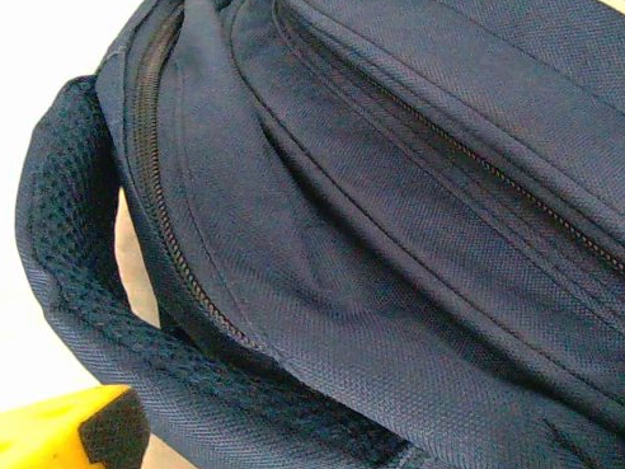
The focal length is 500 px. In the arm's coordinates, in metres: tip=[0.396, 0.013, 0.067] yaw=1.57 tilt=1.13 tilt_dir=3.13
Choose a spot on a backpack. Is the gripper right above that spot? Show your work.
Backpack: pixel (496, 179)
Where the gripper would land: (388, 415)
Offset right in the picture: about 0.024 m
Offset up in the picture: about 0.049 m
Picture right, in the arm's axes = (cos(yaw), sin(yaw)) = (cos(1.57), sin(1.57)) = (0.001, 1.000)
Picture up, in the arm's axes = (-sin(yaw), cos(yaw)) = (-1.000, 0.001)
Move = offset right * picture right + offset up * picture up = 0.024 * (0.001, 1.000) + 0.049 * (-1.000, 0.001) = (-0.049, 0.024) m
New position = tip + move = (0.396, 0.013) + (-0.049, 0.024) = (0.347, 0.037) m
Distance to move = sqrt((-0.049)^2 + 0.024^2) = 0.055 m
Lined up (within 0.02 m)? 0.055 >= 0.02, so no
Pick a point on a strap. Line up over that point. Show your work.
Strap: pixel (75, 305)
Where the gripper would land: (388, 415)
Offset right in the picture: about -0.071 m
Offset up in the picture: about 0.024 m
Picture right, in the arm's axes = (cos(yaw), sin(yaw)) = (cos(1.57), sin(1.57)) = (0.001, 1.000)
Picture up, in the arm's axes = (-sin(yaw), cos(yaw)) = (-1.000, 0.001)
Move = offset right * picture right + offset up * picture up = -0.071 * (0.001, 1.000) + 0.024 * (-1.000, 0.001) = (-0.024, -0.071) m
New position = tip + move = (0.396, 0.013) + (-0.024, -0.071) = (0.372, -0.058) m
Distance to move = sqrt((-0.024)^2 + (-0.071)^2) = 0.075 m
Lined up before the move (within 0.02 m)? 0.075 >= 0.02, so no
